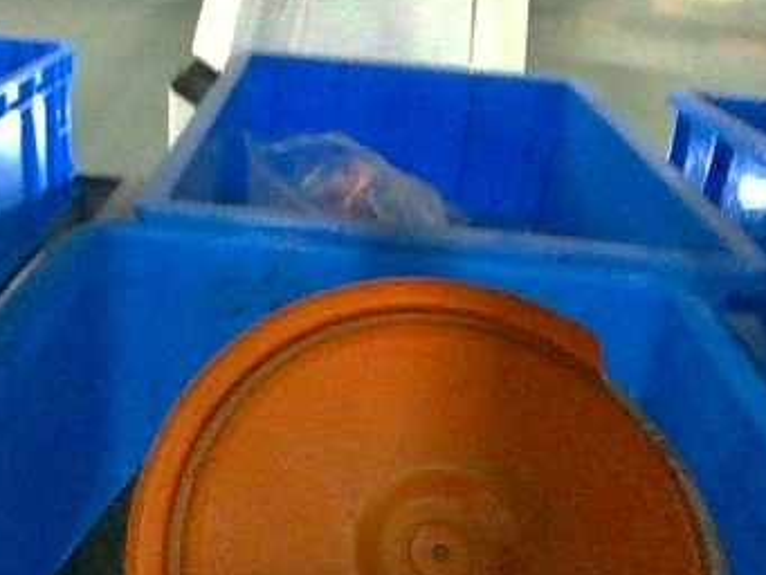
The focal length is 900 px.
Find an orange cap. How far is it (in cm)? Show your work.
Pixel: (423, 569)
Edge pixels: (129, 545), (715, 545)
Span in pixels = 715 - 129 = 586 px
True span ≈ 4.3 cm
Depth = focal length · true span / span in pixels = 900 · 4.3 / 586 = 6.6 cm
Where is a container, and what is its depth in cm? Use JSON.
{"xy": [553, 187], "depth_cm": 88.6}
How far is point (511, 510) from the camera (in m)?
0.065
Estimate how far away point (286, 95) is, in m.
0.915
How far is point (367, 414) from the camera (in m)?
0.066
